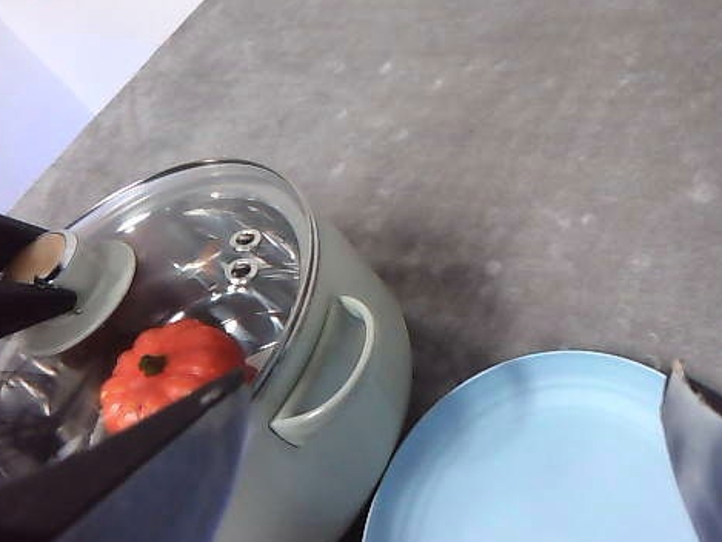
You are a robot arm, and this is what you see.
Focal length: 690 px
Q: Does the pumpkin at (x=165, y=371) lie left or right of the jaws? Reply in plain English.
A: To bring the tool in line with the pumpkin at (x=165, y=371), nudge it left.
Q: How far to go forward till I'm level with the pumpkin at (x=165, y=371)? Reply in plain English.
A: Only counting the approach direction, the pumpkin at (x=165, y=371) is forward of the fingertip plane by 22.2 cm.
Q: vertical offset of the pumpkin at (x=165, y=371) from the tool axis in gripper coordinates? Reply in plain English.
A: The gripper's vertical error to the pumpkin at (x=165, y=371), expressed in its own frame, is 12.9 cm down.
